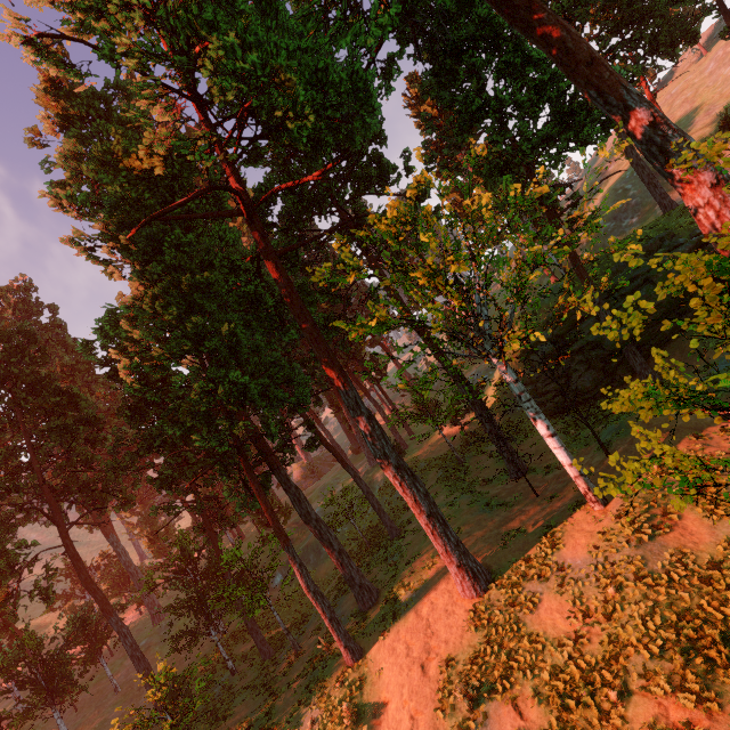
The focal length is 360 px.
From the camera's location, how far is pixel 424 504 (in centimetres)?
1587

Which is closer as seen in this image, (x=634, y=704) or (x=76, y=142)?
(x=634, y=704)

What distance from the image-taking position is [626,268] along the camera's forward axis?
25453 millimetres

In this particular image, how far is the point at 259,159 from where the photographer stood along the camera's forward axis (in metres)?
22.5

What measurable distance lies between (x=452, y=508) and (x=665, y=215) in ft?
85.4

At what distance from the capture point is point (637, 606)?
11227 millimetres

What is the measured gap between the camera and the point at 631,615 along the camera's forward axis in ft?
36.6

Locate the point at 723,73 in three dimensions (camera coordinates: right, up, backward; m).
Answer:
(45.09, 36.63, -45.88)

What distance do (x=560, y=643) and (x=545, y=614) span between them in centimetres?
132

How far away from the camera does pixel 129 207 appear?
64.5ft

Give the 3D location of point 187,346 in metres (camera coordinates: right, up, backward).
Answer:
(-8.06, 0.85, -16.58)

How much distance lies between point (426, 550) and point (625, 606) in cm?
1105

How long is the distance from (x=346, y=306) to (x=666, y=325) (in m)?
20.2

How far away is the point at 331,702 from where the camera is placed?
51.4 ft

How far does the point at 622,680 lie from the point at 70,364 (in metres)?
51.1

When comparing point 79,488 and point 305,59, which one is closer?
point 305,59

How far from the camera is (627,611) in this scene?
11289 millimetres

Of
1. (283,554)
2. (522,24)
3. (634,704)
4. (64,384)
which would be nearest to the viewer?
(634,704)

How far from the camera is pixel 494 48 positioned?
2388 cm

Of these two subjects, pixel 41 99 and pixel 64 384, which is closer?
pixel 41 99

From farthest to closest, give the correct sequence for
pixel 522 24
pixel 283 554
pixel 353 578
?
pixel 283 554 → pixel 353 578 → pixel 522 24

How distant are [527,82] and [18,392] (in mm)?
39751

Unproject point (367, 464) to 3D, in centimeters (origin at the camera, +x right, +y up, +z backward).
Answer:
(35, -1233, -4509)
